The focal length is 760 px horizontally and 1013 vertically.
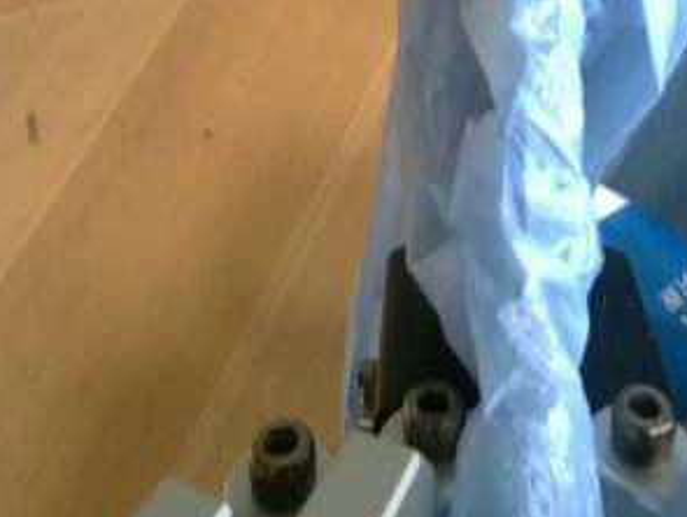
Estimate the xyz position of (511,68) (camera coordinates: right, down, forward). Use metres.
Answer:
(0.021, -0.018, 0.091)

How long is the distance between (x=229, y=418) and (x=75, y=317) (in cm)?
10.3

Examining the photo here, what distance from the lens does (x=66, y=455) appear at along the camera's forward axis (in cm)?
44.3

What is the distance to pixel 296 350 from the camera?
1.522 feet

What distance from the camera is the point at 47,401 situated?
45.2 cm

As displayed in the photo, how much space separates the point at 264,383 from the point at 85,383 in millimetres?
102

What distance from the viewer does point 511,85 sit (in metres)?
0.091

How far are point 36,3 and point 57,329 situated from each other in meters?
0.187

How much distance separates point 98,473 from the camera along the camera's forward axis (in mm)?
441

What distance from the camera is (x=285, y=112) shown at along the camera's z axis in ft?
1.702

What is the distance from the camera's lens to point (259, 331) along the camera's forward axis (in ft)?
1.533

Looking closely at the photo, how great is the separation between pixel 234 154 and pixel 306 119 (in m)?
0.051

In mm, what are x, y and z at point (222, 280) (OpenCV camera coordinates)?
(-72, 10, 477)

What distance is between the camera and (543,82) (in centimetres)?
9.0

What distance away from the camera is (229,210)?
49.4cm

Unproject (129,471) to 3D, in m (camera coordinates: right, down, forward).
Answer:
(-0.117, 0.089, 0.441)
